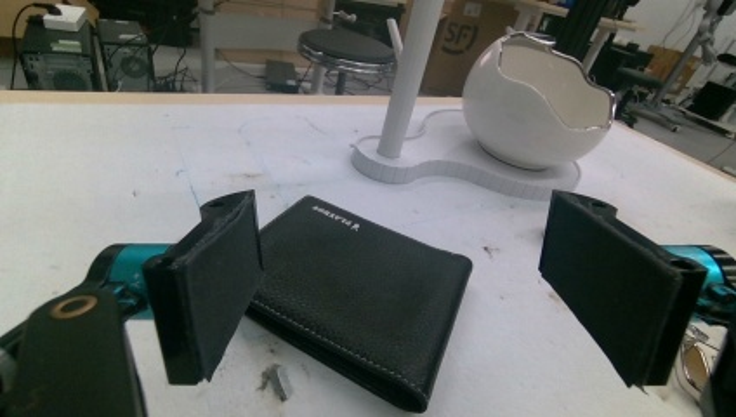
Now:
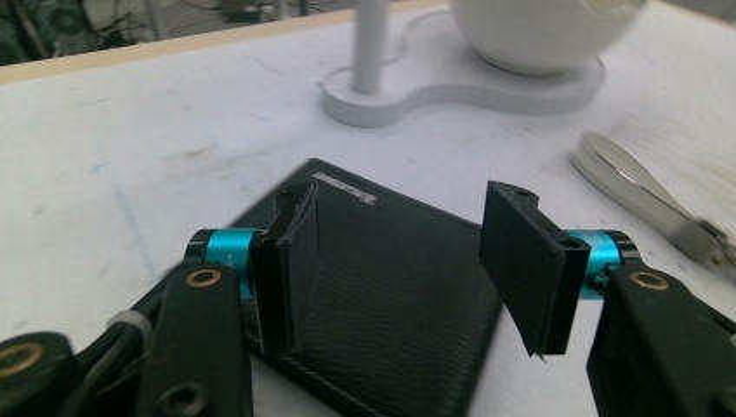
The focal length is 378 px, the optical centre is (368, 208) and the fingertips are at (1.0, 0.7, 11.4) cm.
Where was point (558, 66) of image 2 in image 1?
[542, 164]
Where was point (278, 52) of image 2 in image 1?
[323, 117]
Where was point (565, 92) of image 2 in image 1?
[545, 184]
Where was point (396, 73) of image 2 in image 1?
[413, 147]
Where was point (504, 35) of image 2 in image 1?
[500, 133]
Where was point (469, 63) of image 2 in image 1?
[473, 151]
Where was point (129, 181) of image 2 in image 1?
[202, 185]
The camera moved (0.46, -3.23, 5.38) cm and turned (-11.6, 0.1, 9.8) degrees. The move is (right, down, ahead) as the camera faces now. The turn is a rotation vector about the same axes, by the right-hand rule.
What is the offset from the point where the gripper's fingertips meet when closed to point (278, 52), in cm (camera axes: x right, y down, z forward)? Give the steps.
Match in image 1: (323, 117)
Lens distortion: small
Without the rotation = (323, 117) rotated by (11.6, -0.1, -9.8) degrees = (296, 41)
Parallax in x = 296 - 278 = 18 px
Pixels from centre = 296 - 368 = -72 px
Depth = (focal length * move right - pixels from centre * move ahead) / parallax = (378 * 0.46 - (-72) * 5.38) / 18 = (173.88 - (-387.36)) / 18 = 561.24 / 18 = 31.2 cm
Right of the camera = (x - centre x) * depth / focal length = (278 - 368) * 31.2 / 378 = -7.4 cm
Down from the camera = (y - centre y) * depth / focal length = (52 - 208) * 31.2 / 378 = -12.9 cm
From the fingertips = (right, down, depth) - fingertips = (-7.4, -12.9, 31.2) - (1.0, 0.7, 11.4) = (-8.4, -13.6, 19.8) cm
If I closed now, would that point be between the fingertips? no
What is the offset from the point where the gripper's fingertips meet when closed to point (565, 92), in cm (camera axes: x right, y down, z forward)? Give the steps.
Match in image 1: (545, 184)
Lens distortion: small
Without the rotation = (545, 184) rotated by (11.6, -0.1, -9.8) degrees = (538, 74)
Parallax in x = 538 - 565 = -27 px
Pixels from centre = 538 - 368 = 170 px
Depth = (focal length * move right - pixels from centre * move ahead) / parallax = (378 * 0.46 - 170 * 5.38) / (-27) = (173.88 - 914.6) / (-27) = -740.72 / (-27) = 27.4 cm
Right of the camera = (x - centre x) * depth / focal length = (565 - 368) * 27.4 / 378 = 14.3 cm
Down from the camera = (y - centre y) * depth / focal length = (92 - 208) * 27.4 / 378 = -8.4 cm
From the fingertips = (right, down, depth) - fingertips = (14.3, -8.4, 27.4) - (1.0, 0.7, 11.4) = (13.3, -9.1, 16.0) cm
If I closed now, would that point be between the fingertips? no
